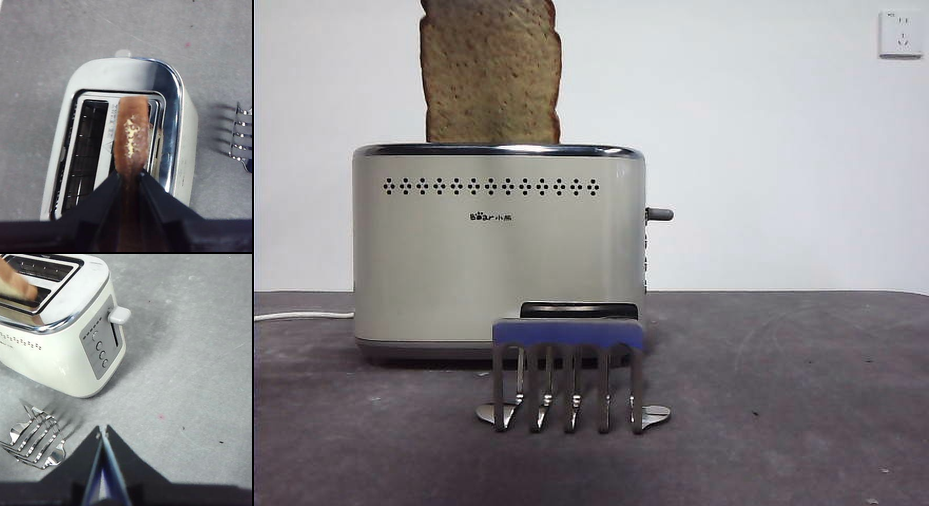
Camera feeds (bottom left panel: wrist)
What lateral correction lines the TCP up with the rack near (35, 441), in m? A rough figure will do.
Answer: Left: 0.11 meters
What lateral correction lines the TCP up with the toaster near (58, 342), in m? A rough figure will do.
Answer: Left: 0.06 meters
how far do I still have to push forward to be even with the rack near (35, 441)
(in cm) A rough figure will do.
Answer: 26 centimeters
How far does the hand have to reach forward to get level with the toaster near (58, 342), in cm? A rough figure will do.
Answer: 21 centimeters
